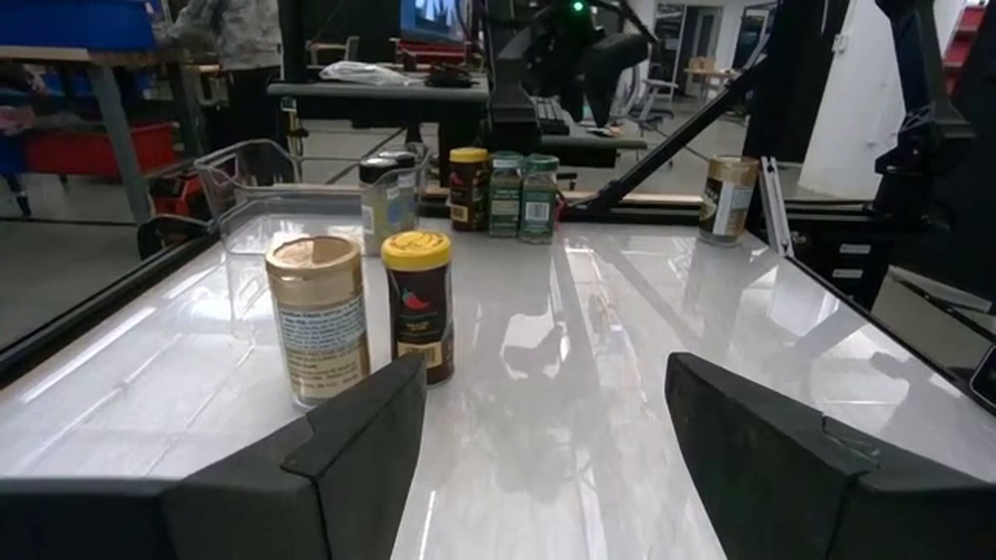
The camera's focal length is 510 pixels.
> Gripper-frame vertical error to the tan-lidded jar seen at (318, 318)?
The gripper should go 7.1 centimetres down.
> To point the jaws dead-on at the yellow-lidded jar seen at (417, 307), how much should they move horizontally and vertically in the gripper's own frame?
Move 6.9 centimetres left and 7.8 centimetres down.
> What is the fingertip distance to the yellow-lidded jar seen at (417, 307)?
I estimate 24.9 centimetres.
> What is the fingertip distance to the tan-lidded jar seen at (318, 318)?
I estimate 23.9 centimetres.
